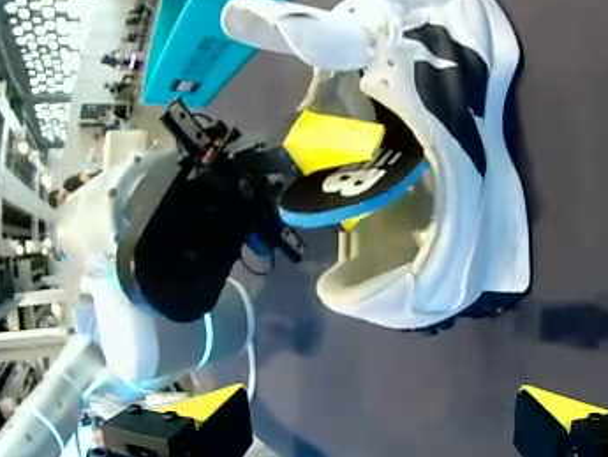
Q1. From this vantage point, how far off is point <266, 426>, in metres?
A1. 0.544

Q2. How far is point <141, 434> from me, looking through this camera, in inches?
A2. 2.7

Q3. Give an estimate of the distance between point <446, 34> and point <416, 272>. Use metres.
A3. 0.142

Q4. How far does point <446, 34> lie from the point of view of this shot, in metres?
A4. 0.187

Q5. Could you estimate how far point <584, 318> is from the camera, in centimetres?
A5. 16.6

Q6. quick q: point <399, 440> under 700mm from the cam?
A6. Yes

